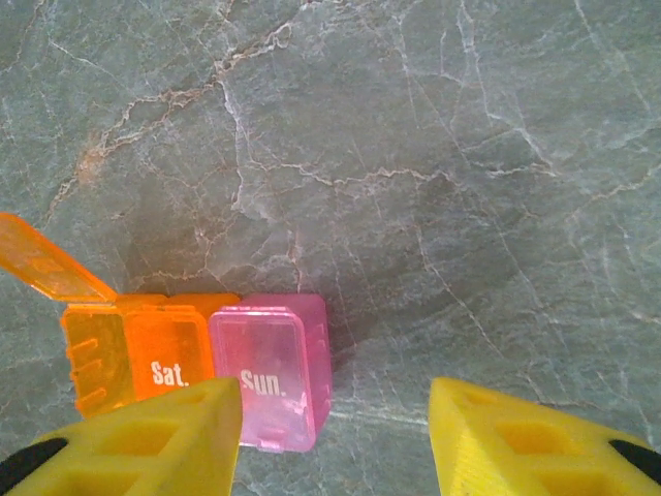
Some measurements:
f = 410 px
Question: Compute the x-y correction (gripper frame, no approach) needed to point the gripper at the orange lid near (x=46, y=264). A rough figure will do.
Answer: It's 8 cm to the left and 2 cm up in the gripper's frame.

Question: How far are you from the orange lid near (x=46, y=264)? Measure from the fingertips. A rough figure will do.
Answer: It's 8 cm.

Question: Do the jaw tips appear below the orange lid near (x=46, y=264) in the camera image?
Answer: Yes.

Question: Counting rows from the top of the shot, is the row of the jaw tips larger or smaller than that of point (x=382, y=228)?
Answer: The row number is larger for the jaw tips.

